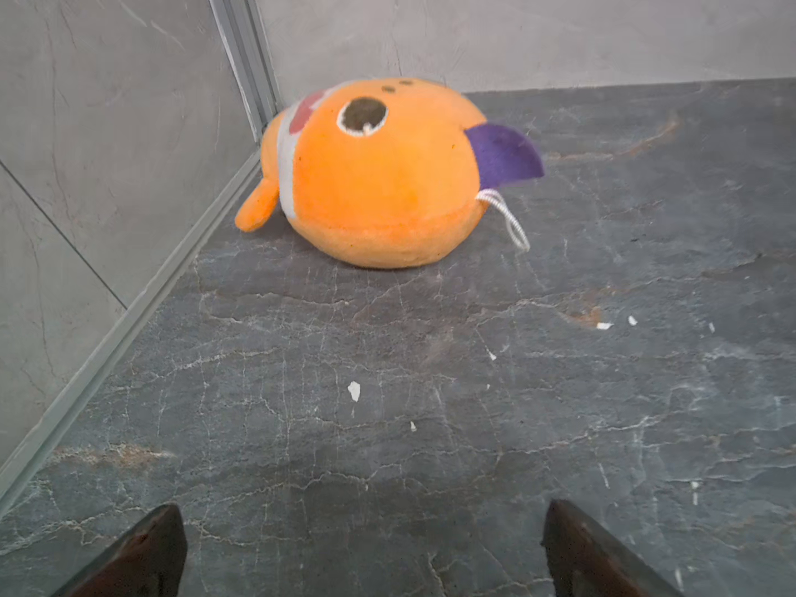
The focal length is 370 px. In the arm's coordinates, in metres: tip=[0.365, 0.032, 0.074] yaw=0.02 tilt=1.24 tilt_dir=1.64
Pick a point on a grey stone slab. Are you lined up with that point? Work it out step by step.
Grey stone slab: at (710, 423)
Going straight down, the gripper lands at: (385, 583)
Error right in the picture ~ 0.136 m
Error up in the picture ~ 0.047 m
Picture right, in the arm's axes = (cos(yaw), sin(yaw)) = (cos(0.02), sin(0.02)) = (1.000, 0.020)
Picture up, in the arm's axes = (-sin(yaw), cos(yaw)) = (-0.020, 1.000)
Move = error right * picture right + error up * picture up = 0.136 * (1.000, 0.020) + 0.047 * (-0.020, 1.000) = (0.135, 0.050) m
New position = tip + move = (0.365, 0.032) + (0.135, 0.050) = (0.500, 0.082) m
Distance to move = sqrt(0.135**2 + 0.050**2) = 0.144 m
Lined up (within 0.02 m)? 0.144 >= 0.02, so no
